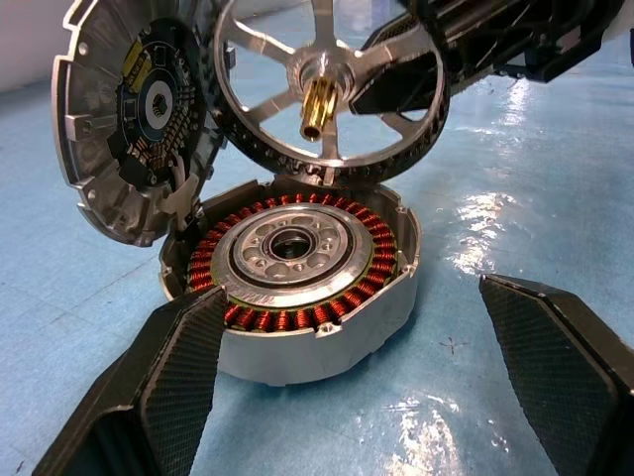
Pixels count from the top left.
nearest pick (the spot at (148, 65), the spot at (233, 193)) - The spot at (148, 65).
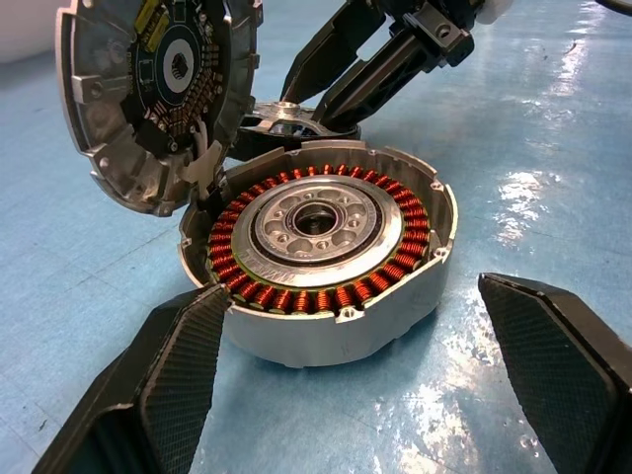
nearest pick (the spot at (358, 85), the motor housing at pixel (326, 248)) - The motor housing at pixel (326, 248).
